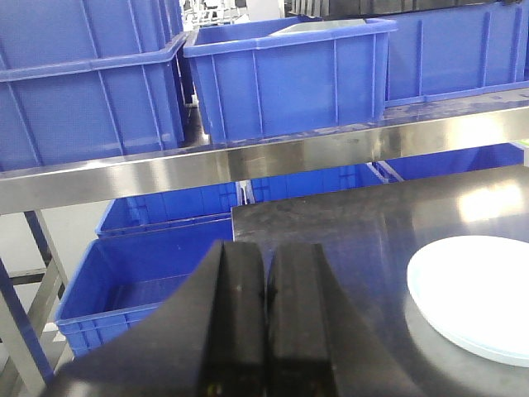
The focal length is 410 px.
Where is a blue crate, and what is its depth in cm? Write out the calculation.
Location: (261, 86)
Edges: (196, 87), (386, 64)
Span in the image = √((386 − 196)² + (87 − 64)²) = 191 px
Actual span ≈ 31.7 cm
Depth = focal length × actual span / span in the image = 410 × 31.7 / 191 = 68.0 cm
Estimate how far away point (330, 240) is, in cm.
55.8
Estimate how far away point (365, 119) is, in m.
0.715
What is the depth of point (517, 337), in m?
0.379
